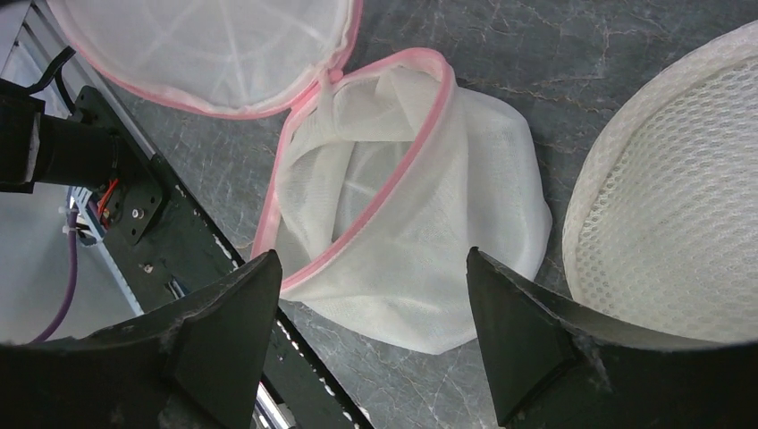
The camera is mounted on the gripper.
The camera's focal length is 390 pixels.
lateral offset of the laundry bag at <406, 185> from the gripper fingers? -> My estimate is 1.6cm right.
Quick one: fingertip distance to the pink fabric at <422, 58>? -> The fingertips are 12.7cm from the pink fabric at <422, 58>.
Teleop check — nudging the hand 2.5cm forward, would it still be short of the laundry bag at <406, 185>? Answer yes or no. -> yes
